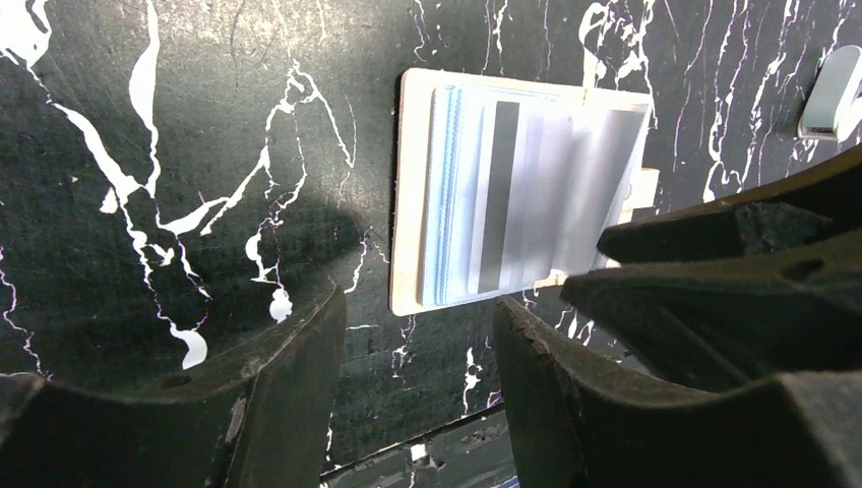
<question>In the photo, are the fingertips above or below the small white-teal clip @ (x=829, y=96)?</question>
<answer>Below</answer>
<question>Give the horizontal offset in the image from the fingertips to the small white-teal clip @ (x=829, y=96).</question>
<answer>Right by 32.2 centimetres</answer>
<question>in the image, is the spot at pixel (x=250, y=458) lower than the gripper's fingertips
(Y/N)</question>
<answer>Y</answer>
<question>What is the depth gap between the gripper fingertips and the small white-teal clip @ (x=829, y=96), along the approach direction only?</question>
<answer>Approximately 22.8 centimetres</answer>
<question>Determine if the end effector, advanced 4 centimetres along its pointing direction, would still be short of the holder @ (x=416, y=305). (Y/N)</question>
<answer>N</answer>
